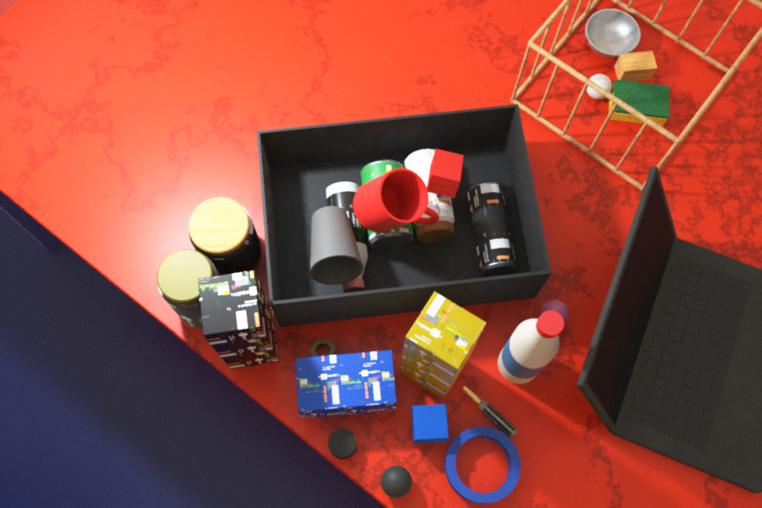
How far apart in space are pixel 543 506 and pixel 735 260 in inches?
18.41

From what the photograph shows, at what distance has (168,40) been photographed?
4.439ft

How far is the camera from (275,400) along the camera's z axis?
1156 millimetres

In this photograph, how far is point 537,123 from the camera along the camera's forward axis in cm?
130.7

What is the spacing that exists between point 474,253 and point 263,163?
0.34 m

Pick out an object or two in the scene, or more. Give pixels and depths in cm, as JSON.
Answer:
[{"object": "block", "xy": [636, 66], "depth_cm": 130.4}, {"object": "screwdriver", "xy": [492, 413], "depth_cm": 113.7}]

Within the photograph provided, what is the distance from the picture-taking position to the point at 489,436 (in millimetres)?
1118

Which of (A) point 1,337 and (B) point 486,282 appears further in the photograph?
(A) point 1,337

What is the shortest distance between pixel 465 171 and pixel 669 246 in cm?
32.4

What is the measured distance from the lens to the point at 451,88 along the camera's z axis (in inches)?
52.25

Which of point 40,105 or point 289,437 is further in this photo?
point 289,437

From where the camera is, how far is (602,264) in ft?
4.03

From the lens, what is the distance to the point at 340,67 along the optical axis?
1339 mm

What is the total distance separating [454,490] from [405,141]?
0.52 metres

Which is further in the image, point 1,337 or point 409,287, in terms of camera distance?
point 1,337

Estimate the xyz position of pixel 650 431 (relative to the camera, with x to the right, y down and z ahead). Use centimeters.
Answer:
(37.5, 24.7, 113.4)

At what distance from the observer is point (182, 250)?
1.08m

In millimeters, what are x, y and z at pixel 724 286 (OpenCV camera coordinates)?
(508, 49, 1205)
